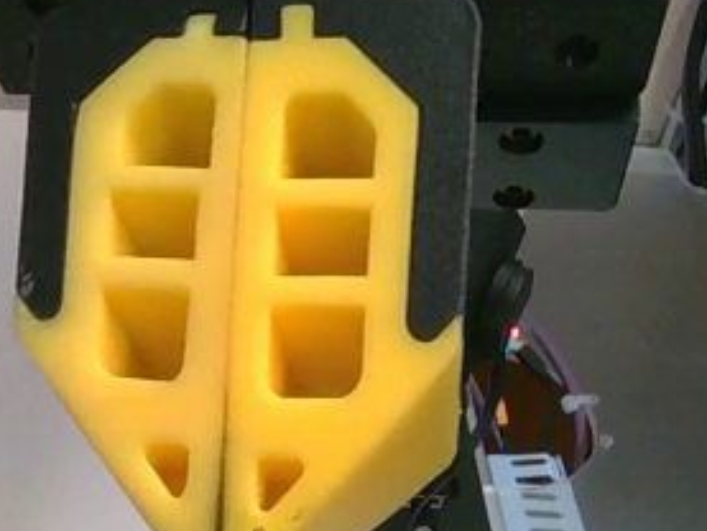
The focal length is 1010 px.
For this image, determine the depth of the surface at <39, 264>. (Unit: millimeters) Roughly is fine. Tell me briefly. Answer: 112 millimeters or so.
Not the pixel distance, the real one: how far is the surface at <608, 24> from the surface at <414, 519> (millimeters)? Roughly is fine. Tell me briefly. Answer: Estimated: 349 millimeters.
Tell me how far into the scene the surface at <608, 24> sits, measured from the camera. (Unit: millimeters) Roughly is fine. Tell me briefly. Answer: 143 millimeters or so.
